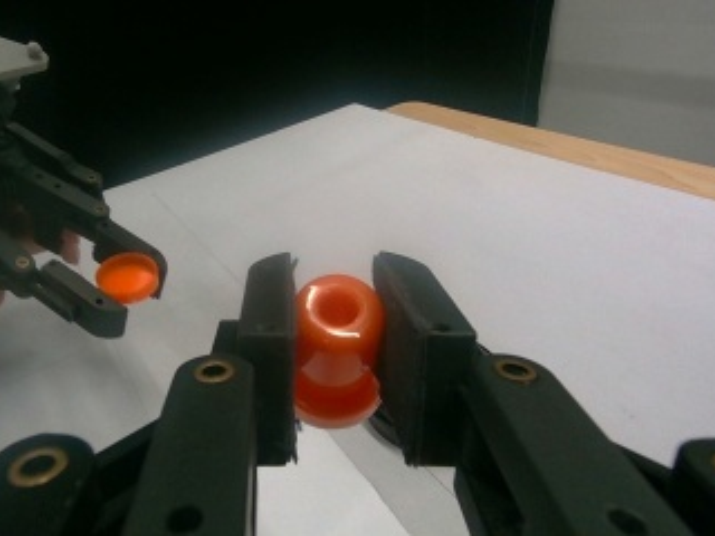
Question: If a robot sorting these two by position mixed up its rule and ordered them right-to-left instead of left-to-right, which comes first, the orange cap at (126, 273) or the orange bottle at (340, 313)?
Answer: the orange bottle

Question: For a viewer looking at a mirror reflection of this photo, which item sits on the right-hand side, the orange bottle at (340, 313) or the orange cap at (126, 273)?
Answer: the orange cap

